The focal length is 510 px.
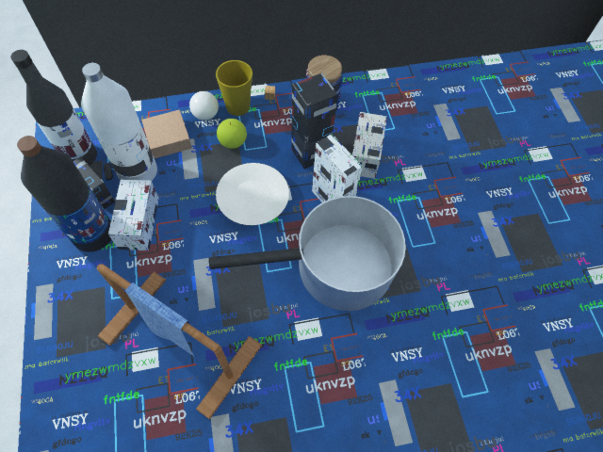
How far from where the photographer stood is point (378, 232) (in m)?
1.066

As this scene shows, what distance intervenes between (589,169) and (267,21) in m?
0.949

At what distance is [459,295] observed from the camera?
103.5 cm

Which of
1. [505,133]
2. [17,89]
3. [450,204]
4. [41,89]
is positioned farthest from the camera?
[17,89]

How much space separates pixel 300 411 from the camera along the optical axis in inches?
36.30

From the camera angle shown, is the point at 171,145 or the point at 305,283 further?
the point at 171,145

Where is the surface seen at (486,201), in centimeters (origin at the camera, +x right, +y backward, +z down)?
(41.4, -114.1, -5.6)

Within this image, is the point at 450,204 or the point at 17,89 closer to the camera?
the point at 450,204

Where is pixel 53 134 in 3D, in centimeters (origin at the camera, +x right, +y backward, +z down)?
(-50.5, -103.9, -18.7)

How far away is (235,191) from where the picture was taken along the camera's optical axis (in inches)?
44.52

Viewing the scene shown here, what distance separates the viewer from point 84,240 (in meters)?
1.012

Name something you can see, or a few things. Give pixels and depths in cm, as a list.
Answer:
- bottle [64,195]: 87.7 cm
- pot [340,252]: 106.7 cm

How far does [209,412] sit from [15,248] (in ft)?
4.390

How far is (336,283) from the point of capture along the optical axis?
1035 millimetres

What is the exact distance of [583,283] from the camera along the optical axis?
1.054 metres

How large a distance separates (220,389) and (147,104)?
71.3 cm

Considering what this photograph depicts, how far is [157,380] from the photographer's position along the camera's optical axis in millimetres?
940

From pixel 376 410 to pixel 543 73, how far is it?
968 mm
